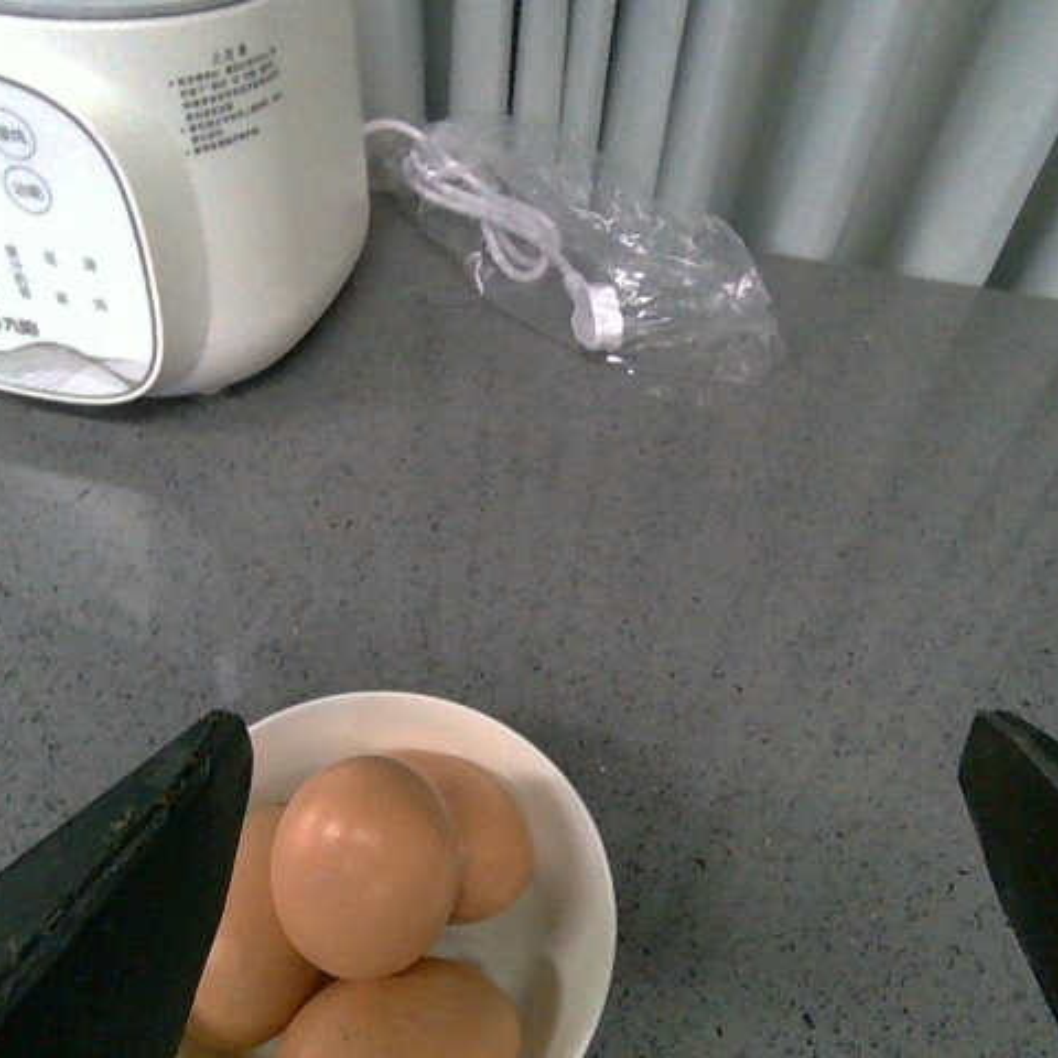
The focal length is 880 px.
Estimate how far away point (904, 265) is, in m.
0.575
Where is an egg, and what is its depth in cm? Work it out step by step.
Location: (366, 854)
Edges: (366, 757), (366, 979)
Size in the image = 979 − 757 = 222 px
Real size ≈ 4.9 cm
Depth = focal length × real size ÷ size in the image = 880 × 4.9 ÷ 222 = 19.4 cm
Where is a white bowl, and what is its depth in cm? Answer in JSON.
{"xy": [547, 948], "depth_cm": 22.9}
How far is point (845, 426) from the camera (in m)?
0.444
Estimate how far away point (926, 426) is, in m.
0.451
